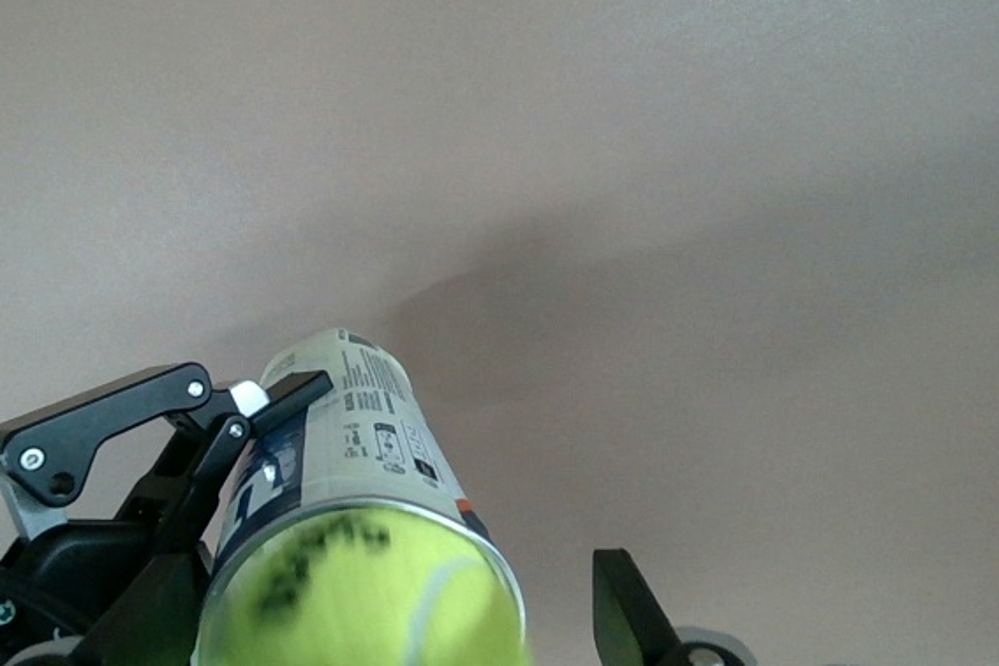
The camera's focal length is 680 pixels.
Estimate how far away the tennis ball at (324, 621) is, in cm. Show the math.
Physical size ≈ 7.0 cm
Endpoints: (203, 621), (518, 621)
Size in pixels = 518 − 203 = 315 px
Distance = focal length × physical size / size in pixels = 680 × 7.0 / 315 = 15.1 cm
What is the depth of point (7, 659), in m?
0.17
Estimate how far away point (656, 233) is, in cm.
34.1
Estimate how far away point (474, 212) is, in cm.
35.6
